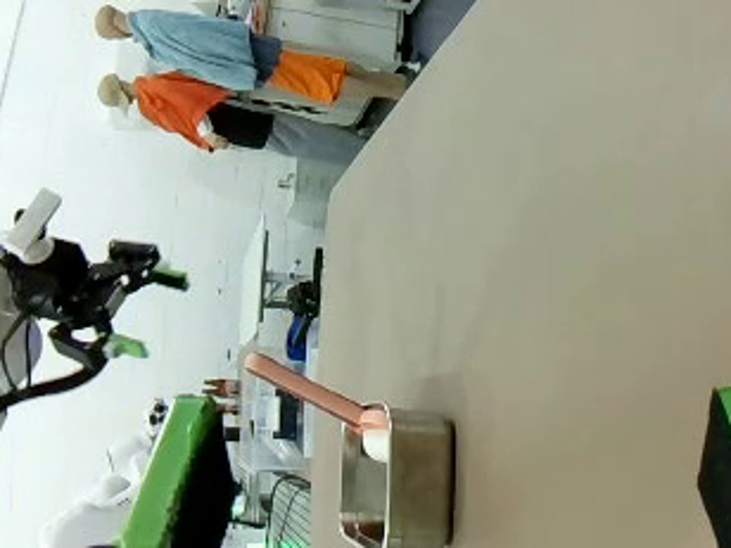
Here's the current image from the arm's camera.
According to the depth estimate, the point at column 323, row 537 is 1175mm from the camera.
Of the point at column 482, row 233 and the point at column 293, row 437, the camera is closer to the point at column 482, row 233.
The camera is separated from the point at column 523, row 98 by 601mm.
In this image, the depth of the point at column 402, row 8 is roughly 4685mm.
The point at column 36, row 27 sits 4976mm from the camera.
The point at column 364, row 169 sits 1130mm from the camera.
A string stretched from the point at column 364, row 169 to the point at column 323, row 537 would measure 512mm.
